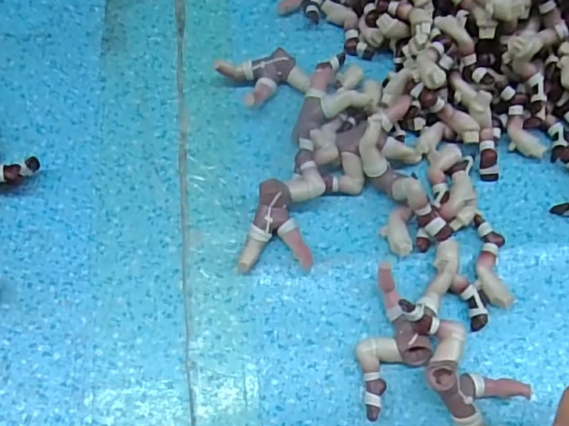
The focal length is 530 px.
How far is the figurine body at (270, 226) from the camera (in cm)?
20.8
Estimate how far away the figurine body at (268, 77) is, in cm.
23.6
